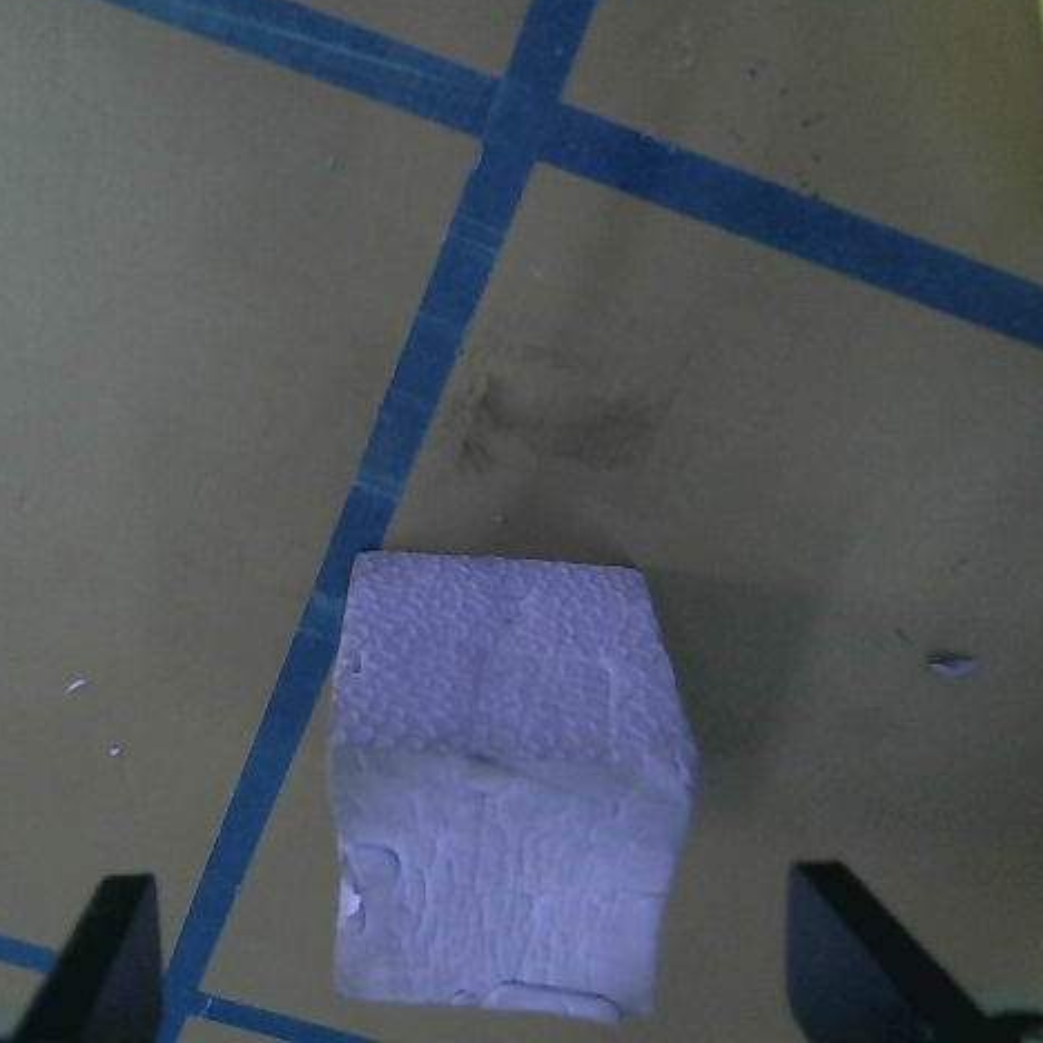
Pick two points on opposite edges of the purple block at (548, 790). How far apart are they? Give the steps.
Physical span ~ 5.7 cm
Edge pixels: (328, 774), (692, 802)
Apparent span = sqrt((692 - 328)**2 + (802 - 774)**2) = 365 px
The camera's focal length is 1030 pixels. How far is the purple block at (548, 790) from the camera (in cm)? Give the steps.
Depth = focal length * physical span / apparent span = 1030 * 5.7 / 365 = 16.1 cm
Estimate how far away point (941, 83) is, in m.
0.166
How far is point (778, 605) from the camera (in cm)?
21.2
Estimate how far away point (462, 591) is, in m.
0.199
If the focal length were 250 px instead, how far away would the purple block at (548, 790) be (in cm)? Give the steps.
Depth = focal length * physical span / apparent span = 250 * 5.7 / 365 = 3.9 cm
